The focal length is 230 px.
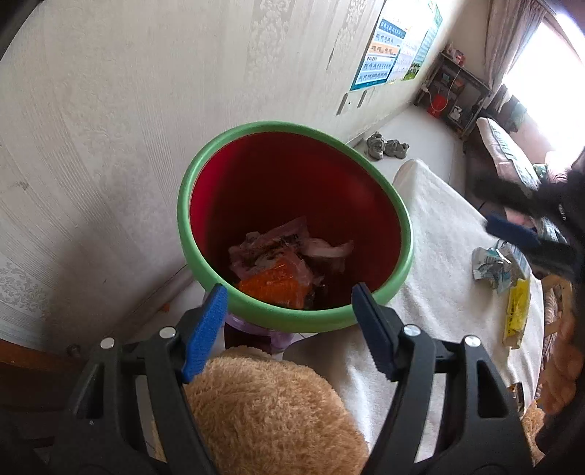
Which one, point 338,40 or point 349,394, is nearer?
point 349,394

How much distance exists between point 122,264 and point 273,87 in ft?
1.431

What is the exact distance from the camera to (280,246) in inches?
14.47

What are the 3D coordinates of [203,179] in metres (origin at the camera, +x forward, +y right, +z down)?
(0.228, -0.095, -0.055)

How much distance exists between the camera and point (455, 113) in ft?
5.776

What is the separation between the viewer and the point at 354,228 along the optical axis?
31.6 cm

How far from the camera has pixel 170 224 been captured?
0.395 metres

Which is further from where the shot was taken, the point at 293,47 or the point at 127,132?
the point at 293,47

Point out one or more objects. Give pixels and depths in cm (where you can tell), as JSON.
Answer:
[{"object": "white cloth", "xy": [438, 263], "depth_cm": 24.8}, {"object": "bin", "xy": [398, 223], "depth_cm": 23.1}, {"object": "yellow packet", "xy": [517, 311]}, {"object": "crushed blue-and-silver pack", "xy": [490, 264]}]

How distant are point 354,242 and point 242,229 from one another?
0.197m

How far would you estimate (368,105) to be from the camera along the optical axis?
0.842 metres

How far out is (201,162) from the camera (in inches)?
8.35

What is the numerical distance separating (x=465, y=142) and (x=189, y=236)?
266.1 centimetres

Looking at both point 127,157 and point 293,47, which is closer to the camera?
point 127,157

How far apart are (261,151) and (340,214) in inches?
5.83

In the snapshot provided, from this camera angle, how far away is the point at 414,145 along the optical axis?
1.324m

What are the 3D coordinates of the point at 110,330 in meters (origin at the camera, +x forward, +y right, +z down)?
(0.388, -0.457, 0.256)

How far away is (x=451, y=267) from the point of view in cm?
25.0
